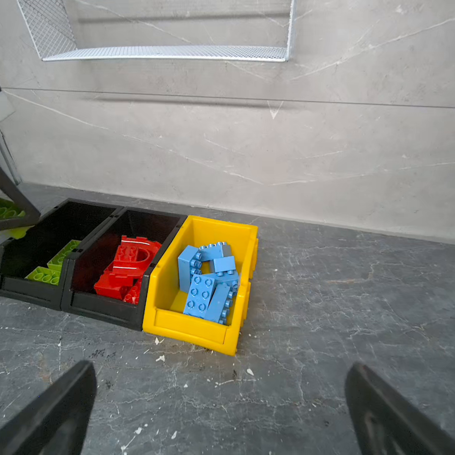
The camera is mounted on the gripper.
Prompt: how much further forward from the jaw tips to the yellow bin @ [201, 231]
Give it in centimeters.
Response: 31.7 cm

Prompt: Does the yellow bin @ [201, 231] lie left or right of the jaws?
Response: Left

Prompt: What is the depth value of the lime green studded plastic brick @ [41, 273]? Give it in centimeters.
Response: 40.3 cm

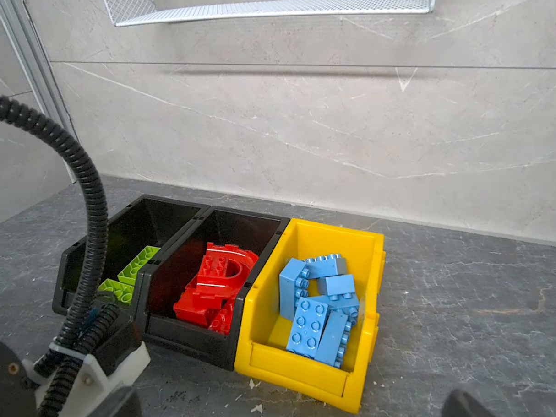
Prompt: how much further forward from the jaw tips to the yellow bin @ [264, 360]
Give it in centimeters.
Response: 14.3 cm

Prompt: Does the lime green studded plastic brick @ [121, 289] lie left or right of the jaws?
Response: Left

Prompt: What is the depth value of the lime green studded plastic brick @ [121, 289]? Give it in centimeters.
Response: 38.8 cm

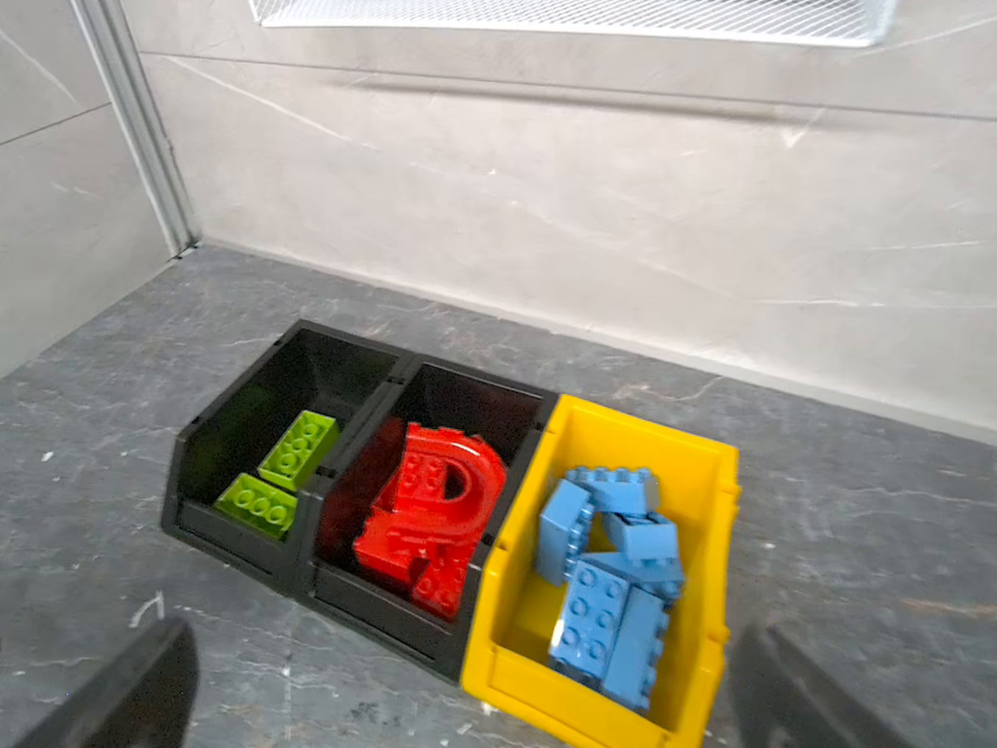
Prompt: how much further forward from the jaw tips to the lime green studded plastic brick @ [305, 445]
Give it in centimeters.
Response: 31.0 cm

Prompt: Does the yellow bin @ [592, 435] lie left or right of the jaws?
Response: Right

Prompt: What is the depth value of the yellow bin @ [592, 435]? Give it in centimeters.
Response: 39.4 cm

